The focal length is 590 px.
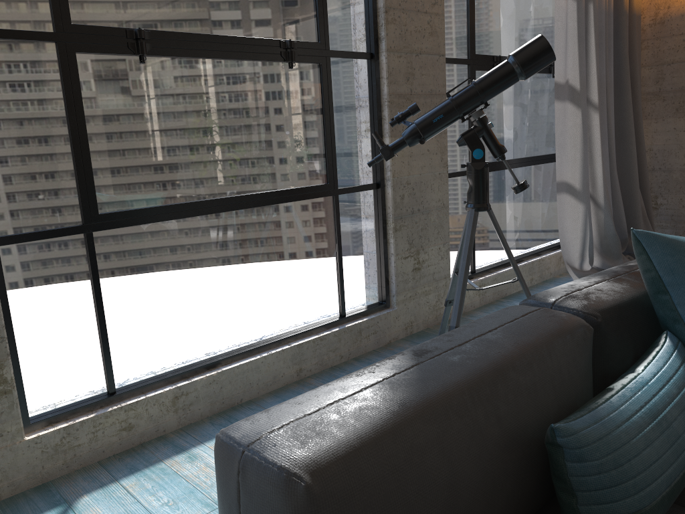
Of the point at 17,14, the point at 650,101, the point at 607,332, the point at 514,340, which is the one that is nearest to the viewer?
the point at 514,340

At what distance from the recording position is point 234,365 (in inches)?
96.2

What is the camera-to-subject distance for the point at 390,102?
289 cm

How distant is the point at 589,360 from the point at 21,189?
1727 millimetres

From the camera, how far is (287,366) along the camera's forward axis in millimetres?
2631

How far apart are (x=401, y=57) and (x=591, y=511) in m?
2.40

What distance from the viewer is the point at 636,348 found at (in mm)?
1316

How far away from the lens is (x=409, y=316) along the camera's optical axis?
316cm

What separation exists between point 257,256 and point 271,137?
51cm

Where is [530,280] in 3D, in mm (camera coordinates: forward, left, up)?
(3981, -1264, -155)

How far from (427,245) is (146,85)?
5.49ft

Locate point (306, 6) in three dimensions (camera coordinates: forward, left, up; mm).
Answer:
(2569, 158, 1085)

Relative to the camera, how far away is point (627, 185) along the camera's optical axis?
4202mm

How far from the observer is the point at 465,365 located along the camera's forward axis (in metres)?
0.99

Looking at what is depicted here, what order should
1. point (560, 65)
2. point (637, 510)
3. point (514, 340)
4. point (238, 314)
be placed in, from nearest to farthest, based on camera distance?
point (637, 510), point (514, 340), point (238, 314), point (560, 65)

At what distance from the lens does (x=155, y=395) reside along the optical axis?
7.25 feet

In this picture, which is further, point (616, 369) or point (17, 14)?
point (17, 14)

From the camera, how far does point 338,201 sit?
9.22 ft

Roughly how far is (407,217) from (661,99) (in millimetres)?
2789

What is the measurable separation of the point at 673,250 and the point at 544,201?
298 cm

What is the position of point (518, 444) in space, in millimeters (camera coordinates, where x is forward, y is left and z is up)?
(974, -288, -307)

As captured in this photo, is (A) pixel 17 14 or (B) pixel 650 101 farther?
(B) pixel 650 101

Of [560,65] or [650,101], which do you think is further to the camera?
[650,101]
